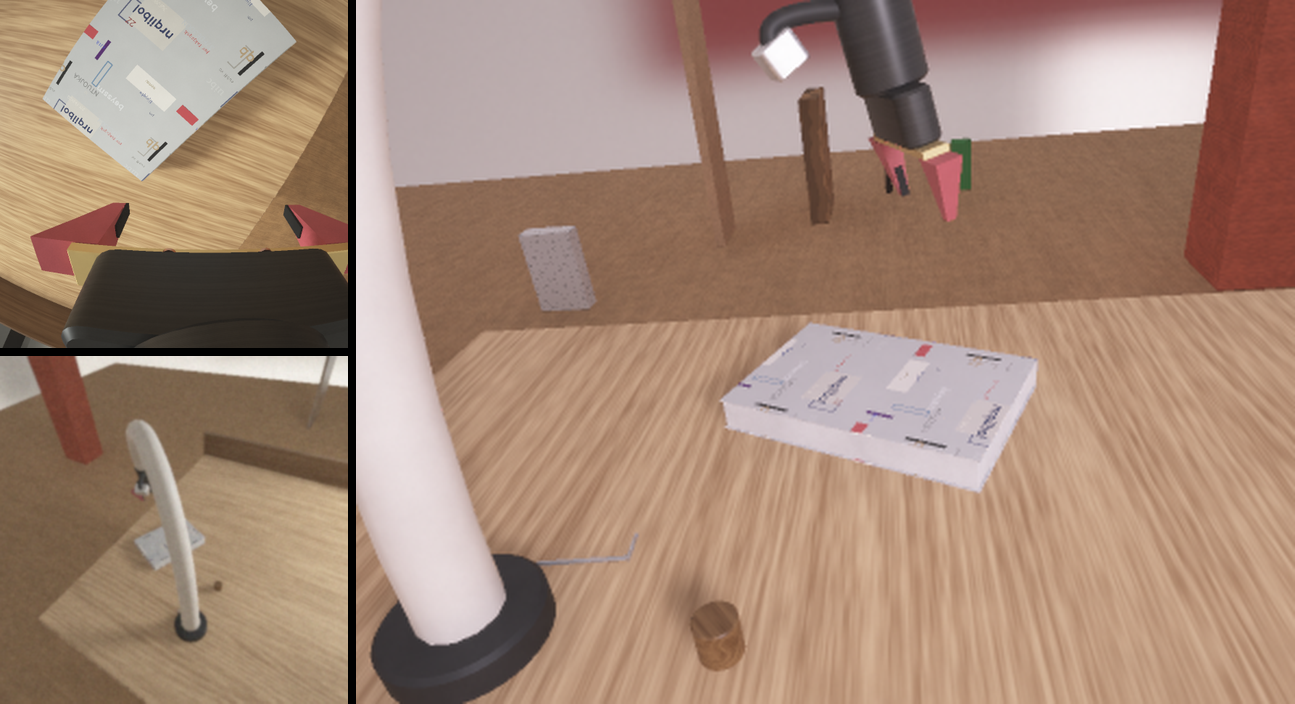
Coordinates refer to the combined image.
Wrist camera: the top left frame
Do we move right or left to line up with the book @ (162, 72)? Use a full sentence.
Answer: For alignment with the book @ (162, 72), the direction of travel is left.
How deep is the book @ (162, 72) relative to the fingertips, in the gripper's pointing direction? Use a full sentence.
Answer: Counting only the direction the gripper points, the book @ (162, 72) is ahead of the jaw tips by 10 centimetres.
